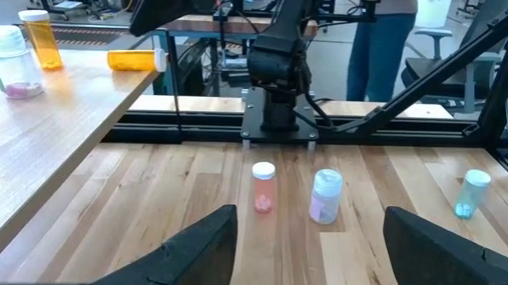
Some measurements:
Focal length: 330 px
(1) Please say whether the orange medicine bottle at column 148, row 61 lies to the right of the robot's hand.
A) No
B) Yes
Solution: A)
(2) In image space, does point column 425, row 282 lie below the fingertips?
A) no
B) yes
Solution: B)
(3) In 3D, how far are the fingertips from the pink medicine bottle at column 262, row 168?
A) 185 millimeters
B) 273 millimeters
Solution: B)
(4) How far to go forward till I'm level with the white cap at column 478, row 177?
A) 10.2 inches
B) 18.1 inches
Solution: A)
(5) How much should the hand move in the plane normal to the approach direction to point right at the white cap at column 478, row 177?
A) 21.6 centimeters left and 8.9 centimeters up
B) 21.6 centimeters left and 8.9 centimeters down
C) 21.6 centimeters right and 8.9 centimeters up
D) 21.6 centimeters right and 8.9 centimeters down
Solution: D)
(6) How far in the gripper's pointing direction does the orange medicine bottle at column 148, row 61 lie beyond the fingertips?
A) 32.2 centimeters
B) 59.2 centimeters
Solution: A)
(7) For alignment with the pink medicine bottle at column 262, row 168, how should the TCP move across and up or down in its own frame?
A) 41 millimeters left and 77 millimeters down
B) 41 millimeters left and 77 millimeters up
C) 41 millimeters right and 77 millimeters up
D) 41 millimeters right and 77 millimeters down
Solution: A)
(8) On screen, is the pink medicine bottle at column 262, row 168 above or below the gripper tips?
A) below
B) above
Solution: B)
